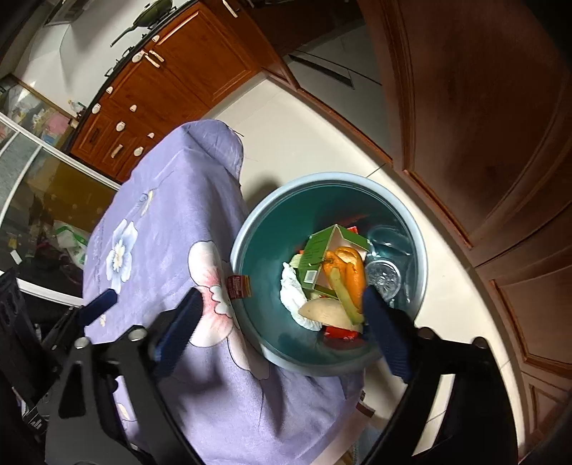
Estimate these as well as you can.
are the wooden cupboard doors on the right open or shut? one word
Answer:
shut
So how far away from us is the pale wedge at (x=327, y=311) in this picture?
Answer:
0.276 m
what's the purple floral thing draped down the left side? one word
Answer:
tablecloth
How much distance separates the camera from the teal bin at (x=257, y=286)?
Answer:
0.319 m
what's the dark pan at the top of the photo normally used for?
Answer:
cooking food
